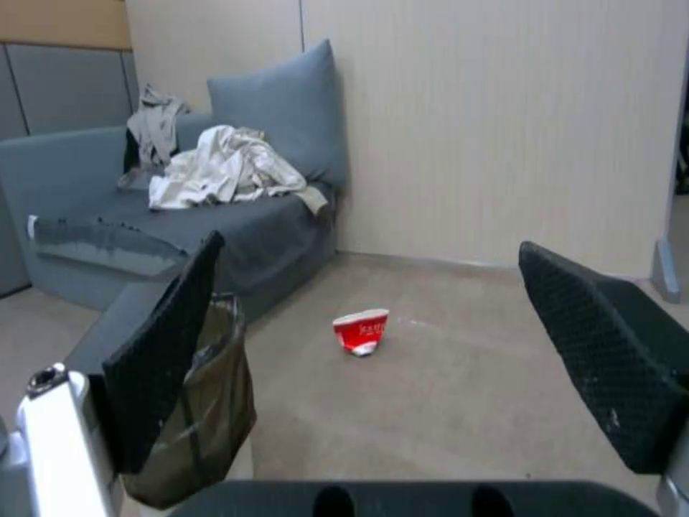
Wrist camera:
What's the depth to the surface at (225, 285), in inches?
That's 40.9in.
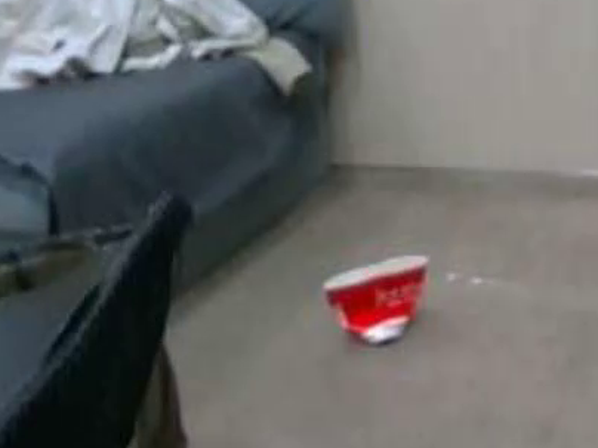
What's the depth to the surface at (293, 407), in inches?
That's 38.9in.
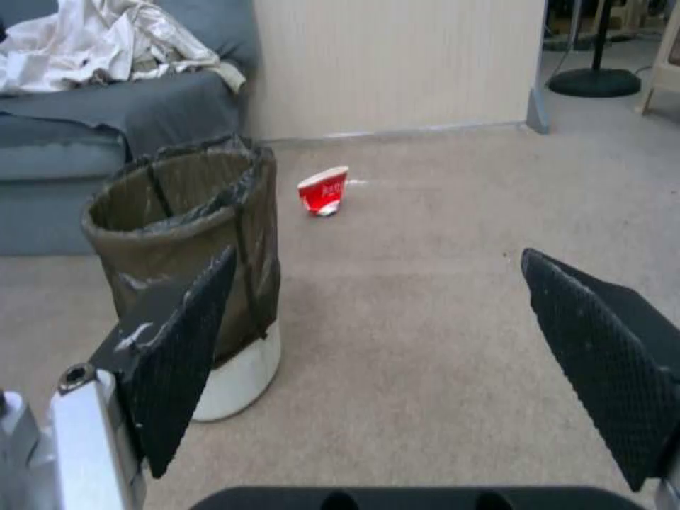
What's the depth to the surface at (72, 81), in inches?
That's 38.3in.
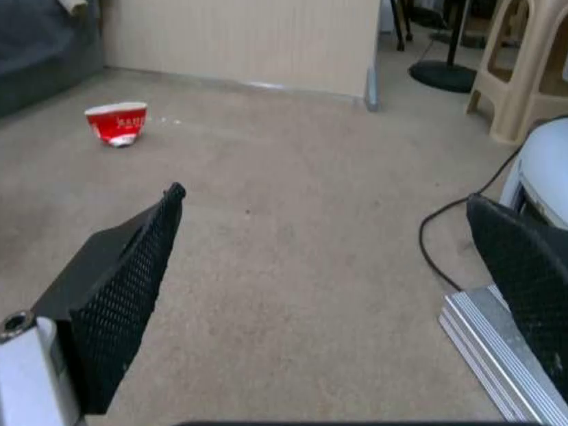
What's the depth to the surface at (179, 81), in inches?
That's 56.7in.
